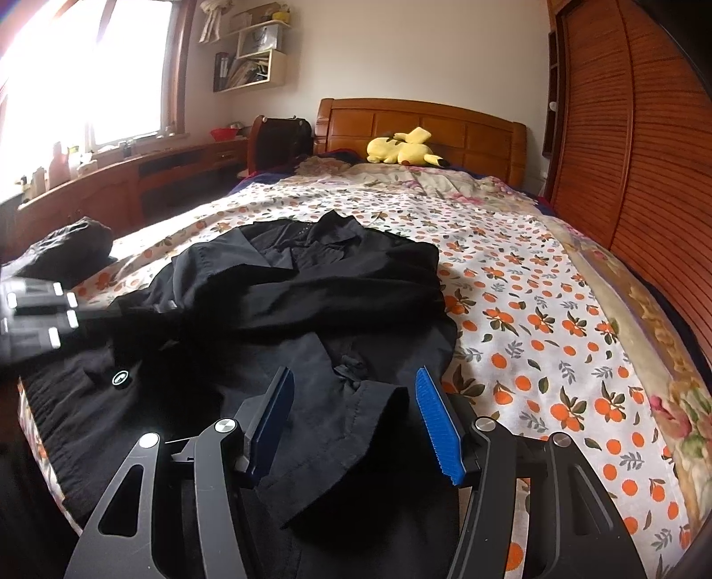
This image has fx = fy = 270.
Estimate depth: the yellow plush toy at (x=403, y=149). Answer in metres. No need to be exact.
1.52
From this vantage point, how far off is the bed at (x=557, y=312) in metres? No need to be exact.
0.36
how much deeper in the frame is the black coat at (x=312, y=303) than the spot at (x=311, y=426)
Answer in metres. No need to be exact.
0.14
